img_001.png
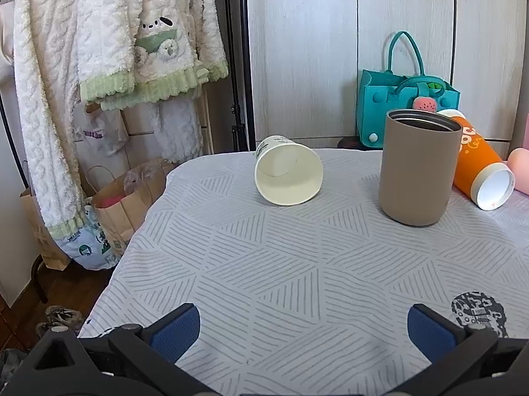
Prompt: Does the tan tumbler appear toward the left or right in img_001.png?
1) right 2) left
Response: 1

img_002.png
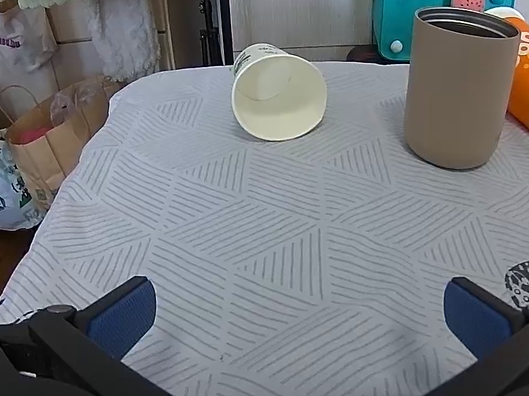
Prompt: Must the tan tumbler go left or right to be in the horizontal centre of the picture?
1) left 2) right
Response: 1

